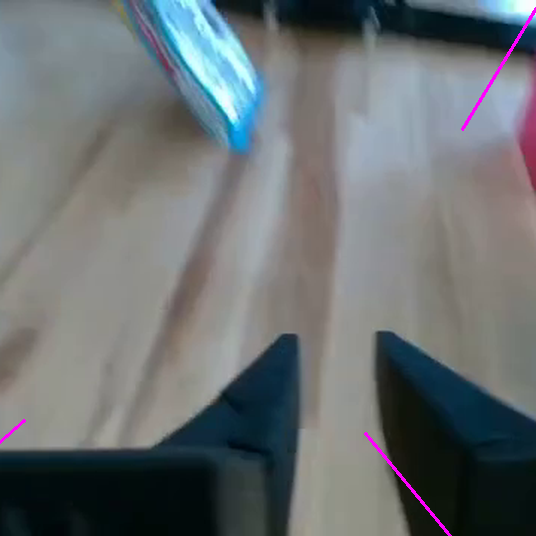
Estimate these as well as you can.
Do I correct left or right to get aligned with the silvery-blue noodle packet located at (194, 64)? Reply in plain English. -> The lateral correction needed for the silvery-blue noodle packet located at (194, 64) is to the left.
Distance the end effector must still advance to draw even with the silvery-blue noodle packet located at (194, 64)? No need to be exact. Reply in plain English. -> Along where the gripper points, the separation between its tips and the silvery-blue noodle packet located at (194, 64) is 270 mm.
